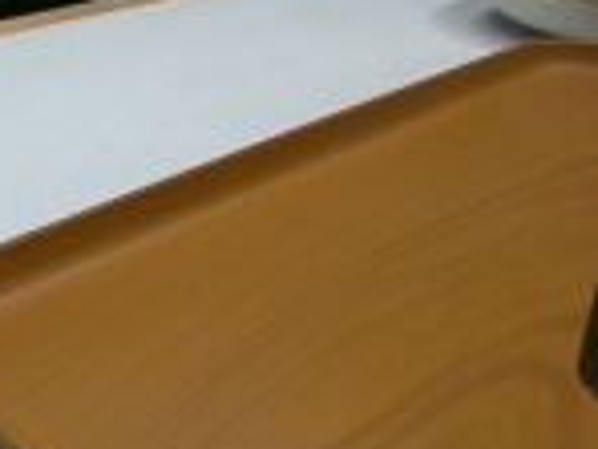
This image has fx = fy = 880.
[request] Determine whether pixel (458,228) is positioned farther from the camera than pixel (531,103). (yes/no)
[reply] No.
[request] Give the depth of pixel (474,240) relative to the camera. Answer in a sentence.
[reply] The camera sees pixel (474,240) at a depth of 11.5 inches.
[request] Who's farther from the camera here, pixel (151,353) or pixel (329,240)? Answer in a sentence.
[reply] In this photo, of pixel (151,353) and pixel (329,240), the more distant one is pixel (329,240).
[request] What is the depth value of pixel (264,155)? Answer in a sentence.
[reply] Pixel (264,155) is at a depth of 12.5 inches.
